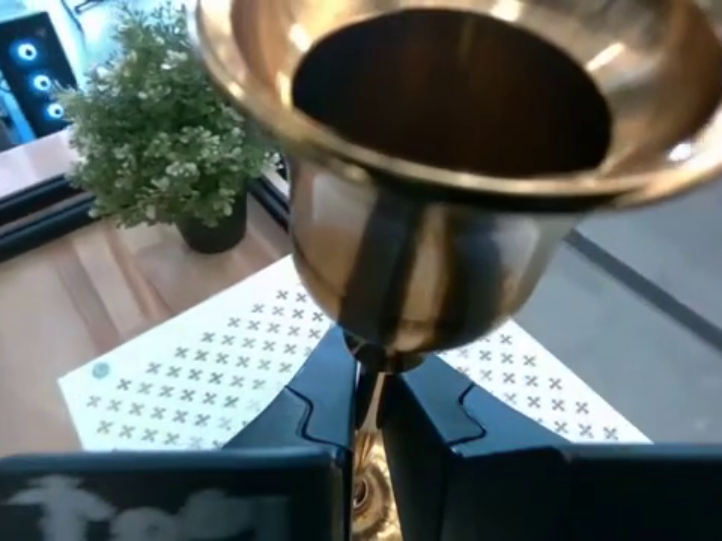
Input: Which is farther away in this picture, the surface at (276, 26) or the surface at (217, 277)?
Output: The surface at (217, 277)
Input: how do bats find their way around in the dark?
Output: many bats make high-pitched calls and listen for the echoes.
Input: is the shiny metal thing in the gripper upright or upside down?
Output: it's upright, with its open rim facing up.
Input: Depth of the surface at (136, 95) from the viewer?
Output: About 12.5 in
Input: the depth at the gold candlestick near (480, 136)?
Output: About 3.4 in
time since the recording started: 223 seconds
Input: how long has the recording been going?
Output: 223 seconds
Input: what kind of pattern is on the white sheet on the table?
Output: it has rows of small dark x-like marks.
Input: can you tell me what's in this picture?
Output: a dark gripper is holding a shiny gold-toned metal piece with a wide cup-shaped top, with a white sheet and a small potted plant on the table behind it.
